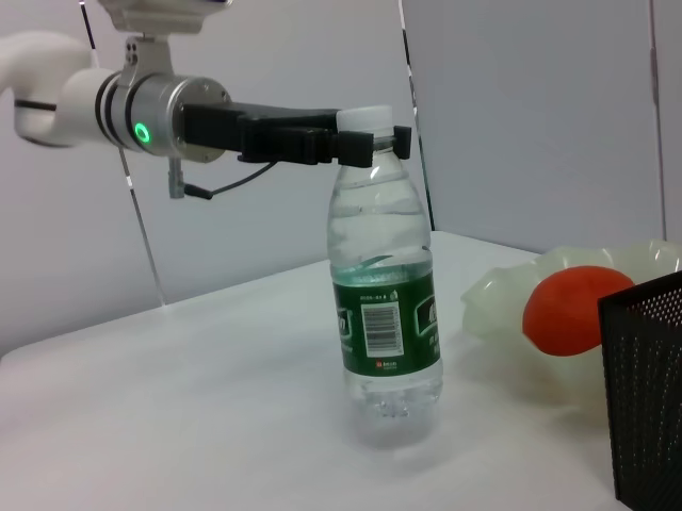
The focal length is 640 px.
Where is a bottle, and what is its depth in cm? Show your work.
Pixel: (377, 229)
Edge pixels: (367, 108), (394, 420)
Span in pixels = sqrt((394 - 367)^2 + (420 - 108)^2) = 313 px
True span: about 18.7 cm
Depth = focal length * true span / span in pixels = 640 * 18.7 / 313 = 38.2 cm
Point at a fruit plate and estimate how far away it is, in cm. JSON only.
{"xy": [496, 300], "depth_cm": 52.0}
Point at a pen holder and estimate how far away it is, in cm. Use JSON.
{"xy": [640, 316], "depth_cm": 27.7}
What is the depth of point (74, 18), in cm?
76.0
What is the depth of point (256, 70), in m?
0.843
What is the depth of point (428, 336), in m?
0.389
